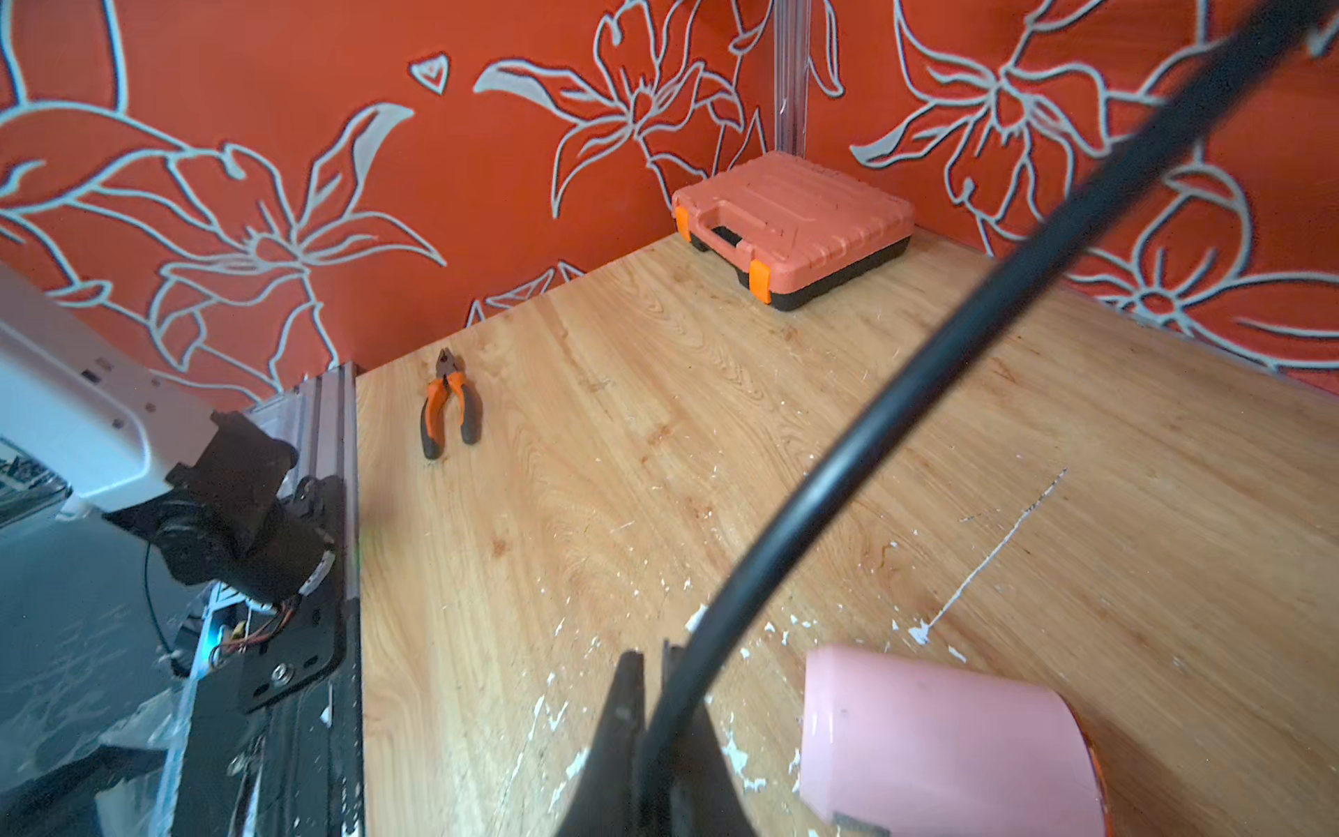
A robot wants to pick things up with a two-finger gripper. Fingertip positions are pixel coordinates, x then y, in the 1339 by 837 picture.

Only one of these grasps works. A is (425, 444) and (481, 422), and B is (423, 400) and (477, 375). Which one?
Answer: B

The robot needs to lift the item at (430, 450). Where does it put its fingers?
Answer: [[411, 421], [490, 390]]

